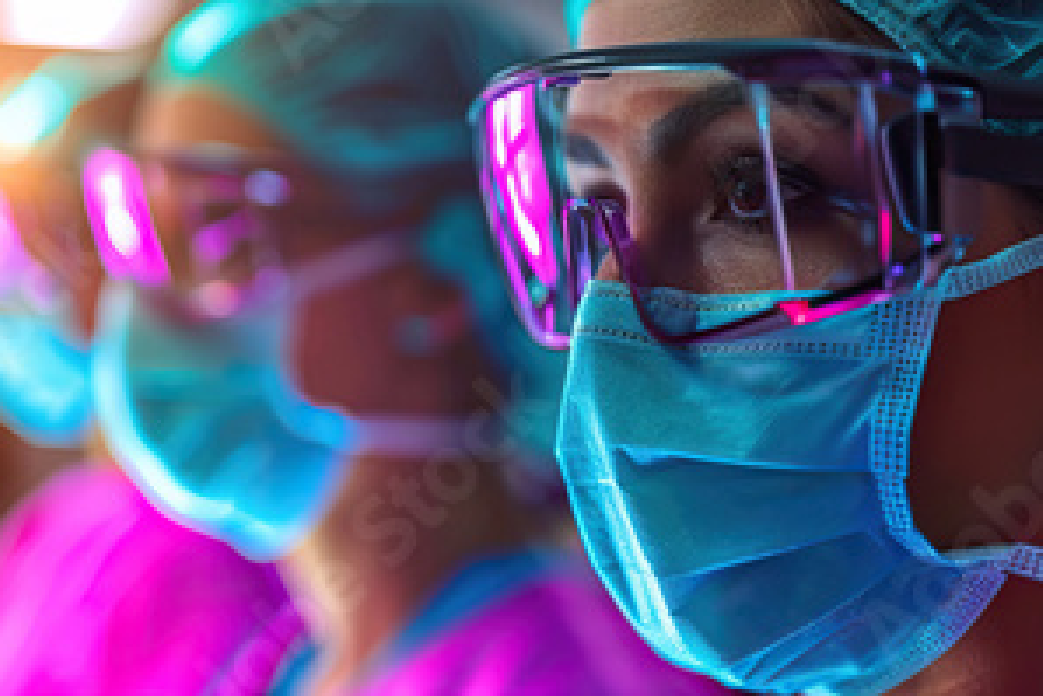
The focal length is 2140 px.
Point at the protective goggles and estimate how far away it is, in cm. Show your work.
Pixel: (190, 222)
Edge pixels: (85, 201), (288, 250)
Apparent span = sqrt((288 - 85)^2 + (250 - 201)^2) = 209 px
True span: about 8.3 cm
Distance from the camera = focal length * true span / apparent span = 2140 * 8.3 / 209 = 85.0 cm
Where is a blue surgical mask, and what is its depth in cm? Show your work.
Pixel: (239, 407)
Edge pixels: (96, 400), (460, 424)
Apparent span = sqrt((460 - 96)^2 + (424 - 400)^2) = 365 px
True span: about 14.8 cm
Distance from the camera = focal length * true span / apparent span = 2140 * 14.8 / 365 = 86.8 cm
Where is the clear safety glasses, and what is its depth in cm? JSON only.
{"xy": [785, 176], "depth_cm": 58.5}
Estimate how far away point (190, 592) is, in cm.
100.2
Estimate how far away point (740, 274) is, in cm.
59.6
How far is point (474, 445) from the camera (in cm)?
81.1
